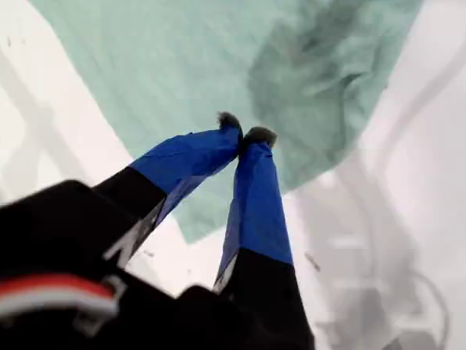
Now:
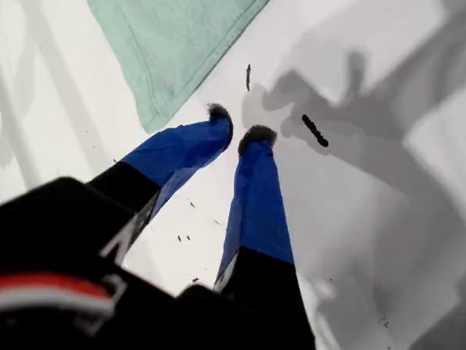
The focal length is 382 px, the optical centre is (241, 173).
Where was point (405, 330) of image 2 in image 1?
[379, 336]
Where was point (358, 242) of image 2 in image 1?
[356, 292]
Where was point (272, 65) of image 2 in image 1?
[311, 196]
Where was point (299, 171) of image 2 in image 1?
[322, 252]
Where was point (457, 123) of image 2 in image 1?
[412, 242]
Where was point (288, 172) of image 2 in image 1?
[315, 252]
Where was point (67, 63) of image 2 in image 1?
[111, 151]
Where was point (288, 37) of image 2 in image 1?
[323, 185]
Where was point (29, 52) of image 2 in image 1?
[57, 130]
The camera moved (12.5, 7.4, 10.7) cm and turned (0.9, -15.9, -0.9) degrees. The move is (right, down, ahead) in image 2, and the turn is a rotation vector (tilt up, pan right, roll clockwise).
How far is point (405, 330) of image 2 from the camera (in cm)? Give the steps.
Same point in image 1: (379, 336)
Lens distortion: small
Corrected for the turn = (379, 336) rotated by (-0.9, 15.9, 0.9) degrees = (515, 373)
Parallax in x = 515 − 405 = 110 px
Pixels from centre = 515 − 241 = 274 px
Depth = (focal length × move right − pixels from centre × move ahead) ÷ parallax = (382 × 12.5 − 274 × 10.7) ÷ 110 = (4775 − 2931.8) ÷ 110 = 1843.2 ÷ 110 = 16.8 cm
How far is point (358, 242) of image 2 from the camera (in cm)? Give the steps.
Same point in image 1: (356, 292)
Lens distortion: small
Corrected for the turn = (356, 292) rotated by (-0.9, 15.9, 0.9) degrees = (485, 318)
Parallax in x = 485 − 358 = 127 px
Pixels from centre = 485 − 241 = 244 px
Depth = (focal length × move right − pixels from centre × move ahead) ÷ parallax = (382 × 12.5 − 244 × 10.7) ÷ 127 = (4775 − 2610.8) ÷ 127 = 2164.2 ÷ 127 = 17.0 cm
